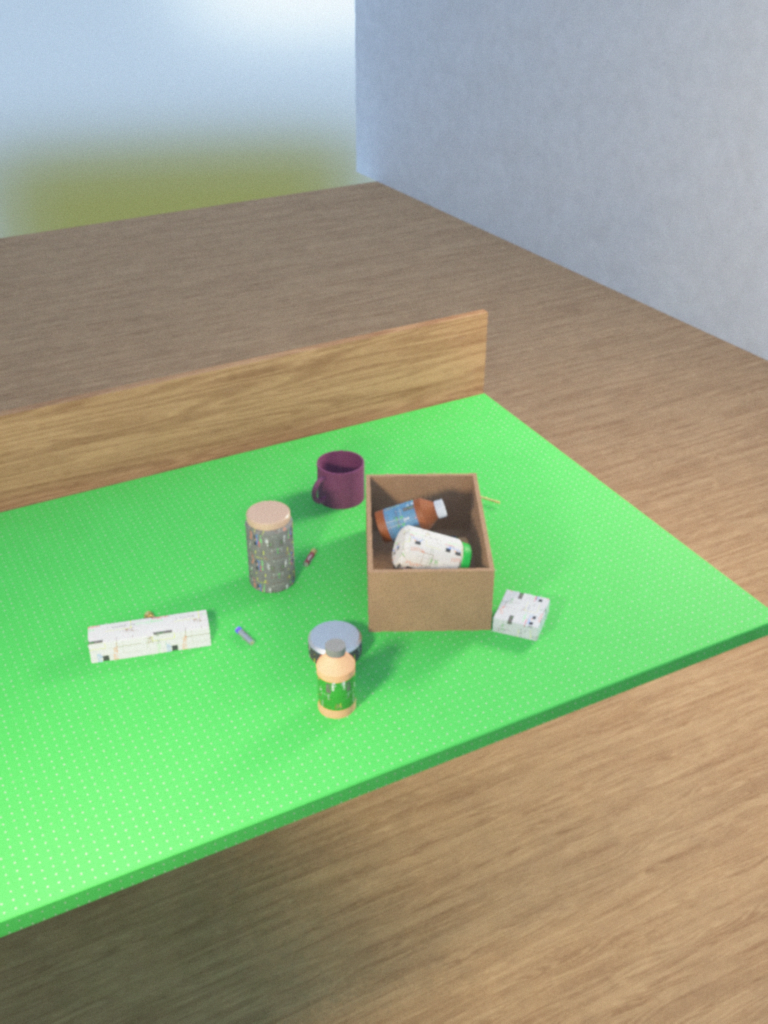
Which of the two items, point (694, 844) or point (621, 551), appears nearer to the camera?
point (621, 551)

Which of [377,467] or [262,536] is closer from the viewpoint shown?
[262,536]

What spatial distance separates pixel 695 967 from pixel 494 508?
999mm

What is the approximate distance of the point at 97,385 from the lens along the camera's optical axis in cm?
435.4

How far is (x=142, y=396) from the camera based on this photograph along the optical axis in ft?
7.077

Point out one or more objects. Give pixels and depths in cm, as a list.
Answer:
- box (148, 636): 174.5 cm
- jar (429, 550): 180.4 cm

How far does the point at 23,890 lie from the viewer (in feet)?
4.544

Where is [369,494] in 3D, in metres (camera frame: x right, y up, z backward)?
(-0.025, 0.031, -1.943)

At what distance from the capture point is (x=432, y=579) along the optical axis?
175.9cm

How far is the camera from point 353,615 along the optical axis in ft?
6.070

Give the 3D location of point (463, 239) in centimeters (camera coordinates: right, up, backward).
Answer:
(41.5, 142.2, -579.0)

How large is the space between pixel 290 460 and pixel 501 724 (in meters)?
0.851

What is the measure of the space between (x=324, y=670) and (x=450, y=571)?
277mm

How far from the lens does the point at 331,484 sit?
2.097 metres

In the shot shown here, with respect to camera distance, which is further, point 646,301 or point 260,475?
point 646,301

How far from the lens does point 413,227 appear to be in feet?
19.515

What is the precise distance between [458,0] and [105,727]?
4.911 m

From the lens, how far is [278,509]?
185.6cm
